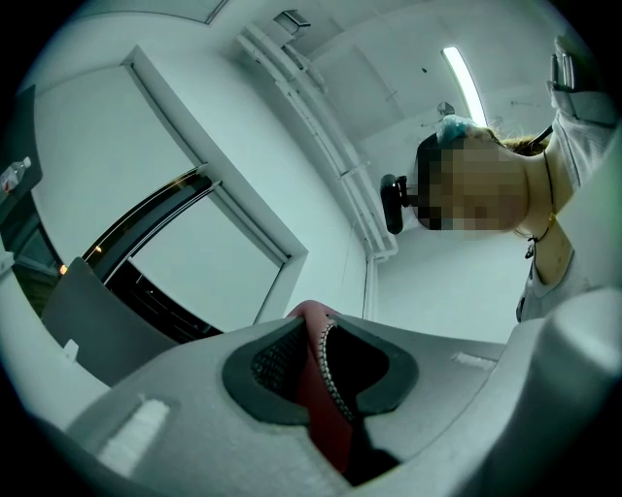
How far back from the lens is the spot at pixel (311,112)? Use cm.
It's roughly 110.6 centimetres from the lens.
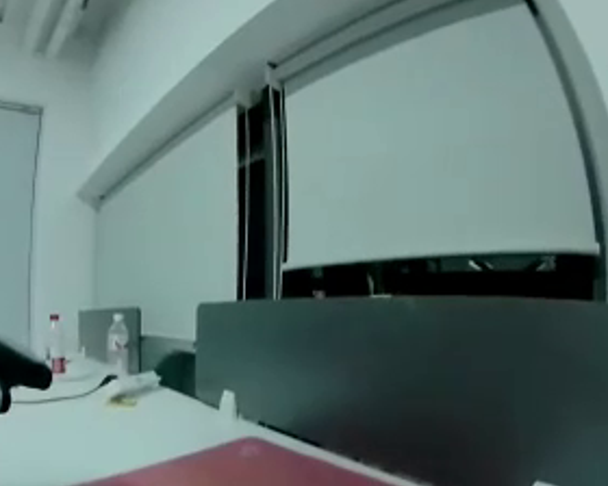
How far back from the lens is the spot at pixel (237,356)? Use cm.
It's roughly 62.0 centimetres from the lens.
